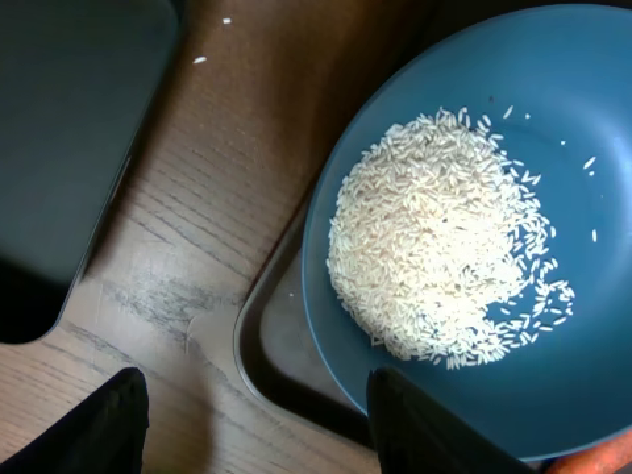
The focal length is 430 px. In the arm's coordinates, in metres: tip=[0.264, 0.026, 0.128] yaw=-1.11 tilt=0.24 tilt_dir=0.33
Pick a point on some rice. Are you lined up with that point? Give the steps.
Rice: at (435, 217)
Going straight down, the gripper lands at: (249, 245)
Offset right in the image ≈ 0.093 m
Offset up in the image ≈ 0.017 m
Image right, in the arm's axes = (cos(yaw), sin(yaw)) = (cos(-1.11), sin(-1.11)) = (0.445, -0.896)
Image up, in the arm's axes = (-sin(yaw), cos(yaw)) = (0.896, 0.445)
Move = offset right * image right + offset up * image up = 0.093 * (0.445, -0.896) + 0.017 * (0.896, 0.445) = (0.057, -0.076) m
Goal = tip + move = (0.264, 0.026) + (0.057, -0.076) = (0.321, -0.050) m
Distance to move = sqrt(0.057^2 + (-0.076)^2) = 0.095 m
Lined up (within 0.02 m)? 0.095 >= 0.02, so no
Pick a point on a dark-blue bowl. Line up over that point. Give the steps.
Dark-blue bowl: at (576, 61)
Going straight down, the gripper lands at: (249, 245)
Offset right in the image ≈ 0.142 m
Offset up in the image ≈ 0.090 m
Image right, in the arm's axes = (cos(yaw), sin(yaw)) = (cos(-1.11), sin(-1.11)) = (0.445, -0.896)
Image up, in the arm's axes = (-sin(yaw), cos(yaw)) = (0.896, 0.445)
Move = offset right * image right + offset up * image up = 0.142 * (0.445, -0.896) + 0.090 * (0.896, 0.445) = (0.144, -0.087) m
Goal = tip + move = (0.264, 0.026) + (0.144, -0.087) = (0.408, -0.061) m
Distance to move = sqrt(0.144^2 + (-0.087)^2) = 0.168 m
Lined up already (within 0.02 m)? 0.168 >= 0.02, so no
